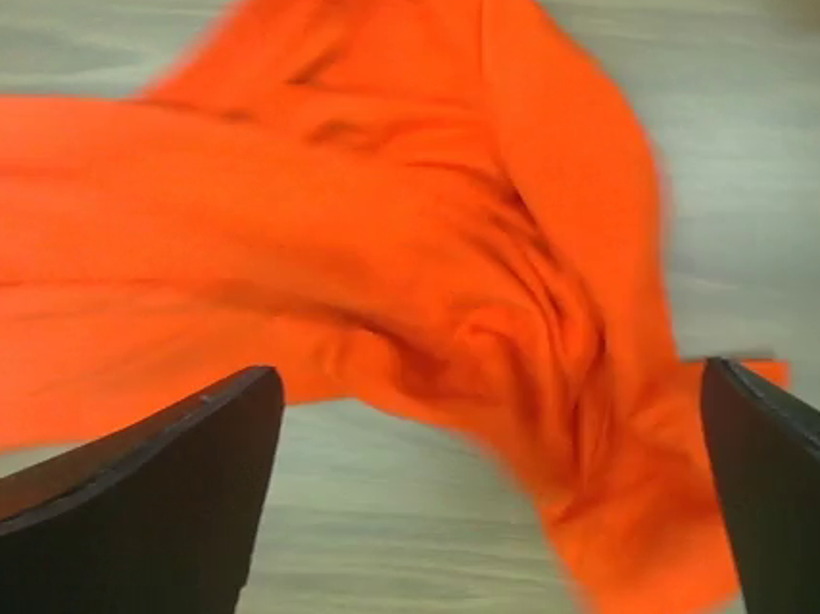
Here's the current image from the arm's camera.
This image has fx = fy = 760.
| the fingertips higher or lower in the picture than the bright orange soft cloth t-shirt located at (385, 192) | Lower. |
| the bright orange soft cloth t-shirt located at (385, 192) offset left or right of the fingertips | 4.2 cm to the left. |
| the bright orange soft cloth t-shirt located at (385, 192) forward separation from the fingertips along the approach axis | 12.6 cm. |
